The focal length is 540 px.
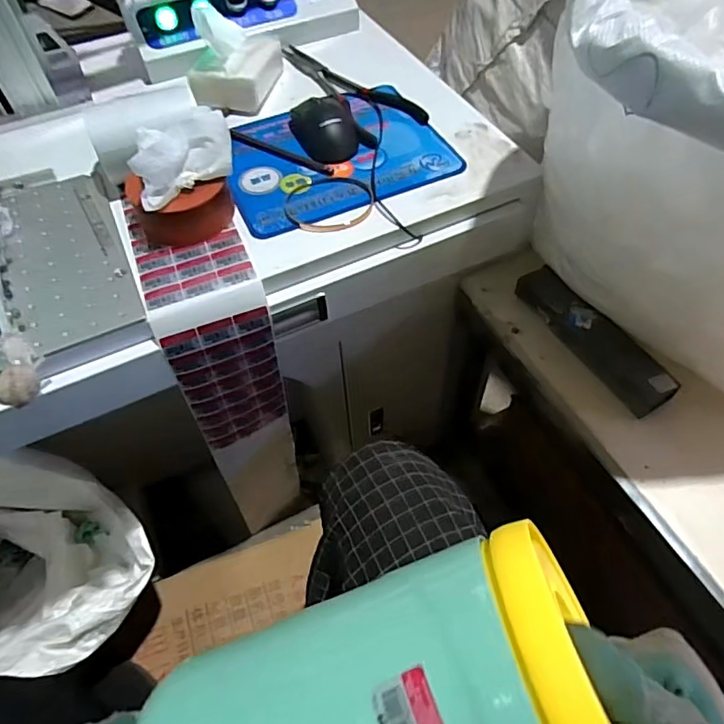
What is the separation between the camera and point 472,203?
576mm

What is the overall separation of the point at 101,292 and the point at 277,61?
1.362ft

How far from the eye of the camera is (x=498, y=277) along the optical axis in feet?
2.12

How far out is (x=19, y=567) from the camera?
3.146ft

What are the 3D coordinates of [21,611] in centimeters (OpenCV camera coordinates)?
(-55.2, 40.4, 86.9)

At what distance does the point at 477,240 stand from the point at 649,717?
497mm

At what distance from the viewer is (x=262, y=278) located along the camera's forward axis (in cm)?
51.7

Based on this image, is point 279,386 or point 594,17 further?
point 279,386

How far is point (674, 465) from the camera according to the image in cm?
52.7

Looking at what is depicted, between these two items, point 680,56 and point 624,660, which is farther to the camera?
point 680,56

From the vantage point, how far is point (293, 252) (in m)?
0.54

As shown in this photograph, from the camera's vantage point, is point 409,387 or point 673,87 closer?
point 673,87

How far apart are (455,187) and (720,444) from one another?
38.2 cm

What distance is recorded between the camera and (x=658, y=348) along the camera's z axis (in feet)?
1.78

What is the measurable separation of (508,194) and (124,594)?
2.227 feet

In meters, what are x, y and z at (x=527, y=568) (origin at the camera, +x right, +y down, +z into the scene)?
(0.069, 0.086, 0.225)

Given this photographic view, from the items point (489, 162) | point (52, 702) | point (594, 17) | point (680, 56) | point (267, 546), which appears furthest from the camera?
point (267, 546)

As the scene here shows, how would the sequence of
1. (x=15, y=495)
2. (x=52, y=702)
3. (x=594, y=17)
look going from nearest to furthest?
(x=594, y=17) → (x=52, y=702) → (x=15, y=495)

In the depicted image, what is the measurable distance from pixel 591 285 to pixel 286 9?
0.57 metres

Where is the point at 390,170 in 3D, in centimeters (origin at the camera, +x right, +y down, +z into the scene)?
(3.2, -21.5, 59.9)

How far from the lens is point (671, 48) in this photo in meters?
0.33

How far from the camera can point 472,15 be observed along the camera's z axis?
35.69 inches

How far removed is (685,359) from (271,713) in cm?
48.9
